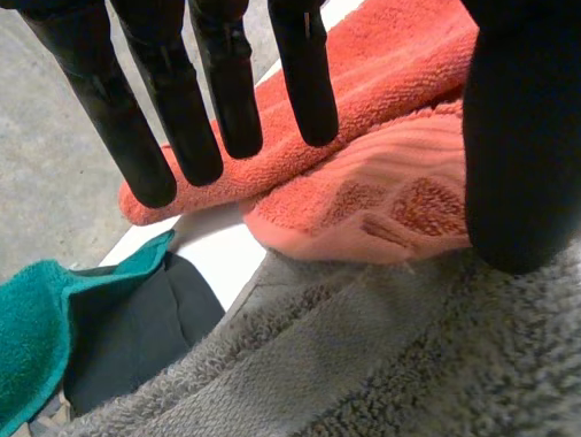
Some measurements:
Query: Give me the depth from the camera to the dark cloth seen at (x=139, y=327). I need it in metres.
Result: 0.27
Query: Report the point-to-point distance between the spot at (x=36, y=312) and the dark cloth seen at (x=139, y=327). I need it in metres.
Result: 0.06
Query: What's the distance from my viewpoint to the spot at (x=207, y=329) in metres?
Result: 0.23
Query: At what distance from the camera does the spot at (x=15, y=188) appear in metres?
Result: 0.51
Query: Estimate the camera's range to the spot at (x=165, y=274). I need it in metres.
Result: 0.30
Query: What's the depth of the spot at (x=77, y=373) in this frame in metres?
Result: 0.28
